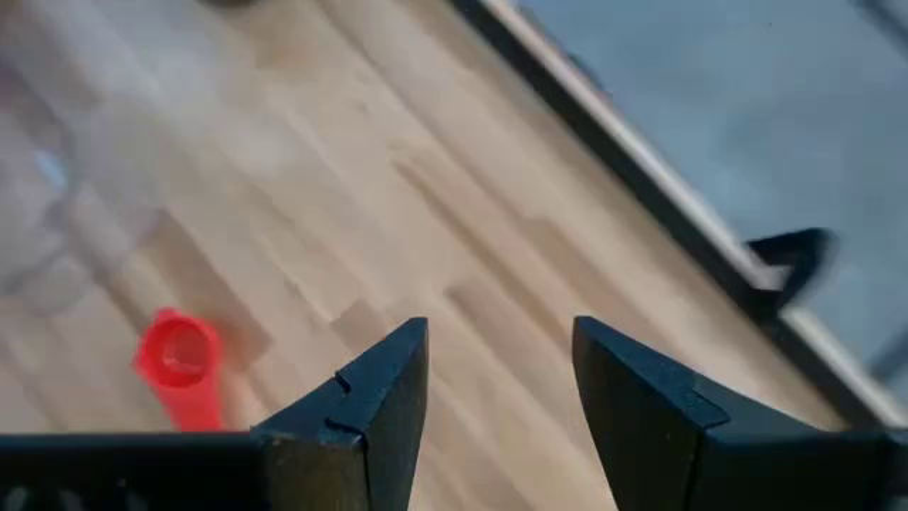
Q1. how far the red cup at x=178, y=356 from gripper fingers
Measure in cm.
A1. About 38.3 cm.

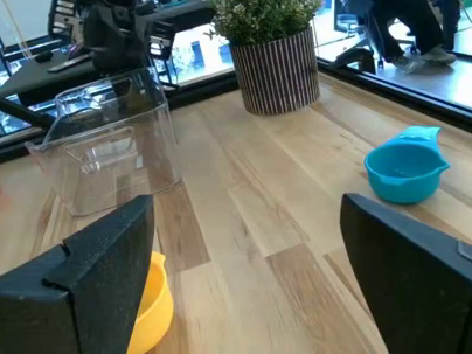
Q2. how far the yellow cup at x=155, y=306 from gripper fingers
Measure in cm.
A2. About 19.0 cm.

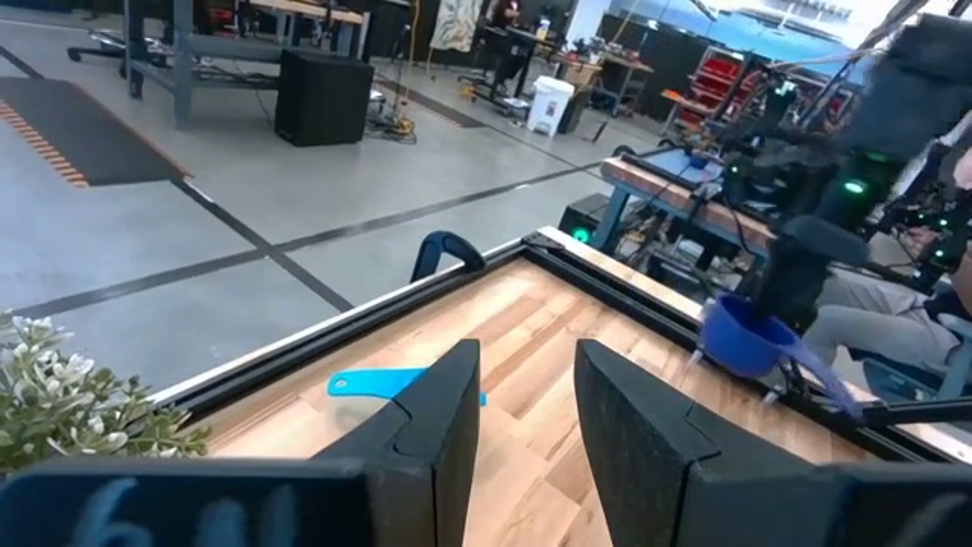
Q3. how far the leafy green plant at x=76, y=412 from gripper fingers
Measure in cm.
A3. About 14.3 cm.

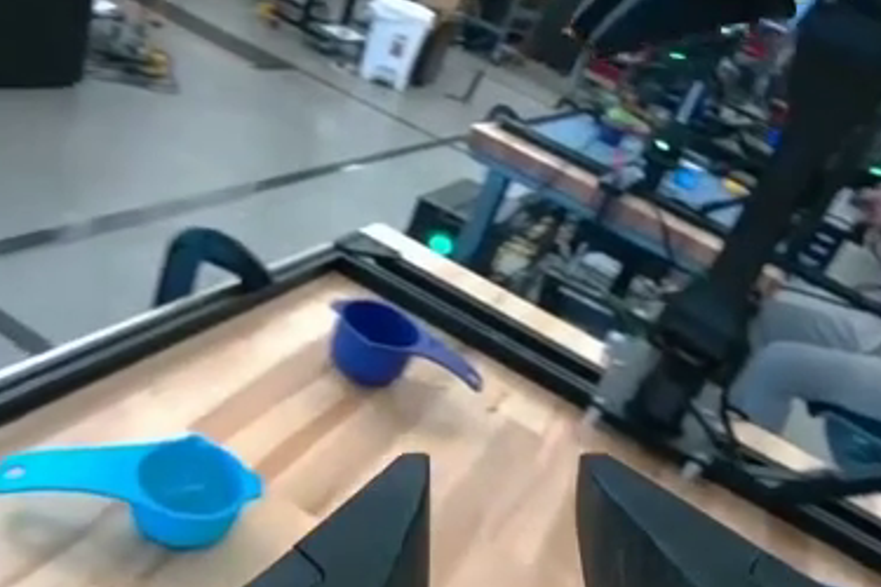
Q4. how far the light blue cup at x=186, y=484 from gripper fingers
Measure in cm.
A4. About 38.0 cm.

